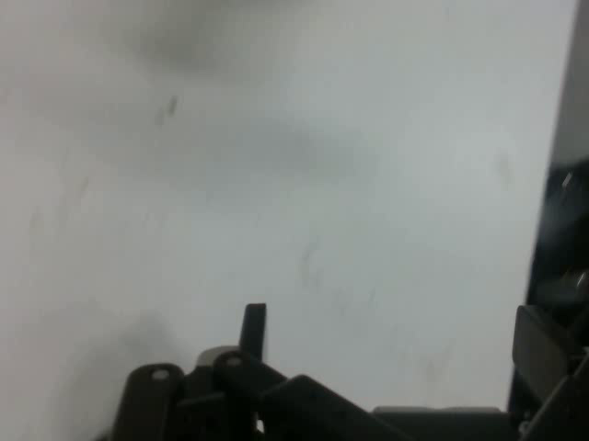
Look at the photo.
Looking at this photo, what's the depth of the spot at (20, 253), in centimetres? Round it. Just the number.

38

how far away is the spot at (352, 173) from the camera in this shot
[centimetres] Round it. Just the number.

41

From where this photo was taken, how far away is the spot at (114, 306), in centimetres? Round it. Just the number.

38

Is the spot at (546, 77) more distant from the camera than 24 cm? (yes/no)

yes

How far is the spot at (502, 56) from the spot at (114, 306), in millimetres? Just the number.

337

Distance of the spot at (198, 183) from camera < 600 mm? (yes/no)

yes

